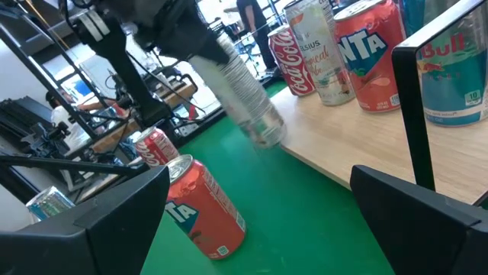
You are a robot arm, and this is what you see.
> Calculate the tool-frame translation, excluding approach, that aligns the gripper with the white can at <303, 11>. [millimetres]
65 mm right, 94 mm up.
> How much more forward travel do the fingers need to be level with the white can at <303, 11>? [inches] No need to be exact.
10 in.
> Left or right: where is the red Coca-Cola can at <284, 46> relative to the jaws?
Right.
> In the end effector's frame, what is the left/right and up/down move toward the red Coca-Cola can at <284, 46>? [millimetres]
58 mm right, 54 mm up.
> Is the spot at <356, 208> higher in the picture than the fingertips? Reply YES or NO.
NO.
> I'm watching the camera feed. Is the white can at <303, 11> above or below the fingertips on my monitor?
Above.
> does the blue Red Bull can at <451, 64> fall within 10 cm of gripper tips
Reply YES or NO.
NO.
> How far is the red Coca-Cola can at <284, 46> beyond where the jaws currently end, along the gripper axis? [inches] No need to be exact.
13 in.
